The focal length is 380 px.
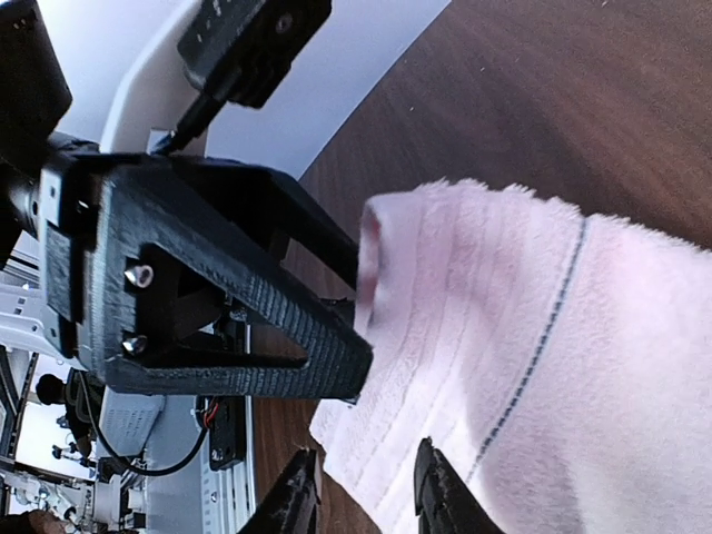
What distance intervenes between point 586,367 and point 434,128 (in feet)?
0.546

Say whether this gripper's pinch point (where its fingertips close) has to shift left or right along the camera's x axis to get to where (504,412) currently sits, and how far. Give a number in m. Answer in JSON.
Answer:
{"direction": "right", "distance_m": 0.050}

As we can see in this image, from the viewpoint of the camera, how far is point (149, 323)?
0.307ft

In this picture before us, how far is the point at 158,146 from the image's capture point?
11.2 centimetres

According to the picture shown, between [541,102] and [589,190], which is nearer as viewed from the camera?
[589,190]

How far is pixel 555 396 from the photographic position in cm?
11.0

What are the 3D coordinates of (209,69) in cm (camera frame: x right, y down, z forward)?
(-4.5, -5.8, 9.6)

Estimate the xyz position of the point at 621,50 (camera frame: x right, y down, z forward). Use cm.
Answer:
(11.8, -9.7, 12.4)

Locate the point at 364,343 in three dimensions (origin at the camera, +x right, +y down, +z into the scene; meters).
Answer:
(0.001, 0.019, 0.090)

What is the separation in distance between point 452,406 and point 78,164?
0.508 feet

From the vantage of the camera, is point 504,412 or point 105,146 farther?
point 504,412

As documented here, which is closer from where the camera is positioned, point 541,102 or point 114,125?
point 114,125

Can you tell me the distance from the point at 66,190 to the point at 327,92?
0.293 meters

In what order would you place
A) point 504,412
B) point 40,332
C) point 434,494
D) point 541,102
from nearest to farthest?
point 434,494, point 504,412, point 541,102, point 40,332

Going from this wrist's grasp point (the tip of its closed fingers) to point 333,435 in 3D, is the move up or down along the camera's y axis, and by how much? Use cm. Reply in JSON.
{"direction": "down", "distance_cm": 3.9}

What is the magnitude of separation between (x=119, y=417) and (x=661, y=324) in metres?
0.720

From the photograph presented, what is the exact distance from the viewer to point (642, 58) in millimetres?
115

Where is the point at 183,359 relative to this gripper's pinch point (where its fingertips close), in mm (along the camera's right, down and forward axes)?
(-53, -27, 5)

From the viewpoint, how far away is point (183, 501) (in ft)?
1.207

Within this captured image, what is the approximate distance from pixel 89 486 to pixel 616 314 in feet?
3.563

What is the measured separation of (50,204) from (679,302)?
0.183m

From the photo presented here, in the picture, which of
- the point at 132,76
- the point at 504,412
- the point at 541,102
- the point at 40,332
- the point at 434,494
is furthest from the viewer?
the point at 40,332

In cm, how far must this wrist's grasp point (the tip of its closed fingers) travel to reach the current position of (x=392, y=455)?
7.3

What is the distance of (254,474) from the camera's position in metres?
0.256

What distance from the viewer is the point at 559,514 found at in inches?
3.62

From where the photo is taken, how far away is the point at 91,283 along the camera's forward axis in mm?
86

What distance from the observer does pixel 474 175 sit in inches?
7.08
